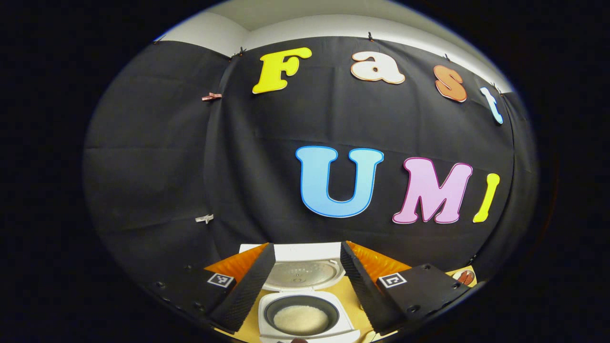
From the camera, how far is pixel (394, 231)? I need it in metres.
0.509 metres
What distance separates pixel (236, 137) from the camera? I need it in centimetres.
62.6 centimetres
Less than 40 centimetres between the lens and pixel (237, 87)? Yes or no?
no
